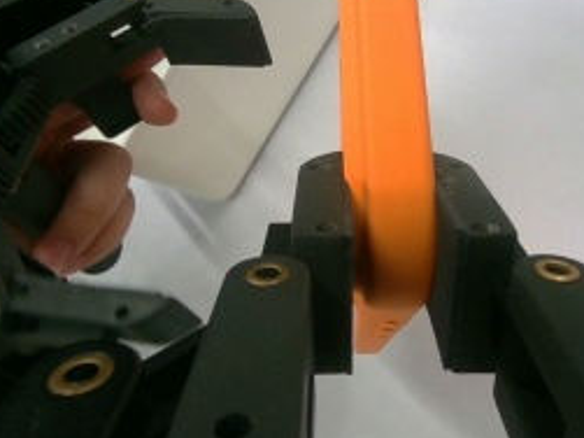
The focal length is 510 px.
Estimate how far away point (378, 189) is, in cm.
9.8
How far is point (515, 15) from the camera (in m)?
0.270
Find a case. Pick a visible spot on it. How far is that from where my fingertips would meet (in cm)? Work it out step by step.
Where the fingertips would meet: pixel (385, 246), depth ~ 11.2 cm
Case: pixel (389, 103), depth ~ 10.2 cm
Forward = object depth - fingertip depth = 10.2 - 11.2 = -1.0 cm
Right of the fingertips ~ 0.0 cm
Down from the fingertips ~ -2.9 cm
Total distance = sqrt(forward**2 + right**2 + down**2) = sqrt((-1.0)**2 + 0.0**2 + (-2.9)**2) = 3.1 cm
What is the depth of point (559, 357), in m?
0.061
